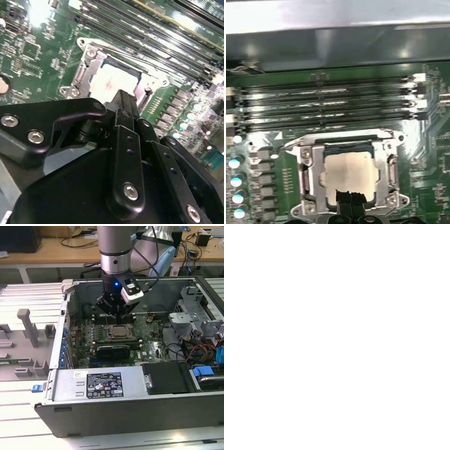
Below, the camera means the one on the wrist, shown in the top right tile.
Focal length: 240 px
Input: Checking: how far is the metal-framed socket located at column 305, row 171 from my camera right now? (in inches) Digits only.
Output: 8.0
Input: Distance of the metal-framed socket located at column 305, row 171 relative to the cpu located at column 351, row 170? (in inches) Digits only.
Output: 1.5
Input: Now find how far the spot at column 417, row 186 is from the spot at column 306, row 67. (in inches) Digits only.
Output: 5.6
